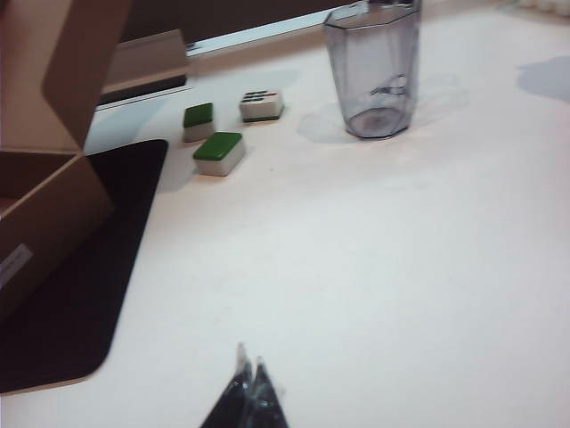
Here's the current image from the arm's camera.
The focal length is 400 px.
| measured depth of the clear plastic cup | 31.6cm |
